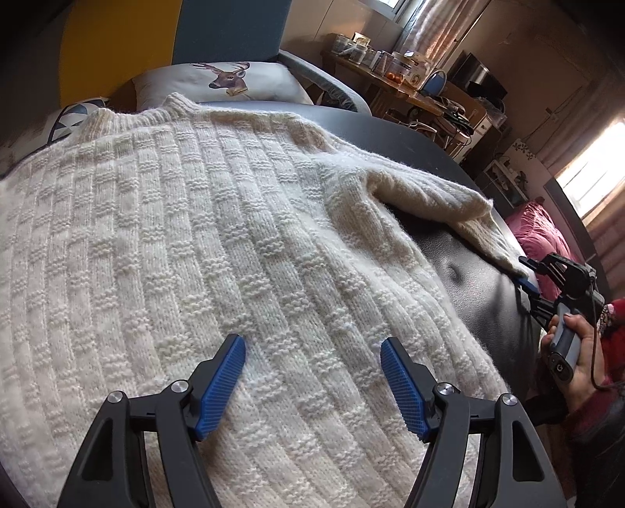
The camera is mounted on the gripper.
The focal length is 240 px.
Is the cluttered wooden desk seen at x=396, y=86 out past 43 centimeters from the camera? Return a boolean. true
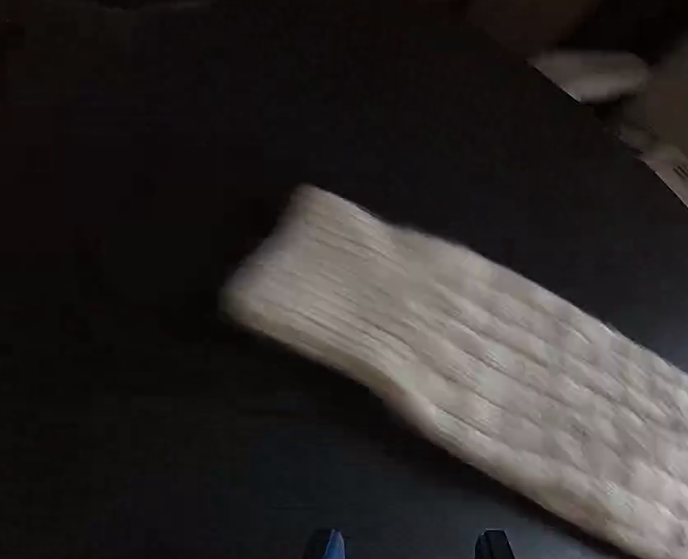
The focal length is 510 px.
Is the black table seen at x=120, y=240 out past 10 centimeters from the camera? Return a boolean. true
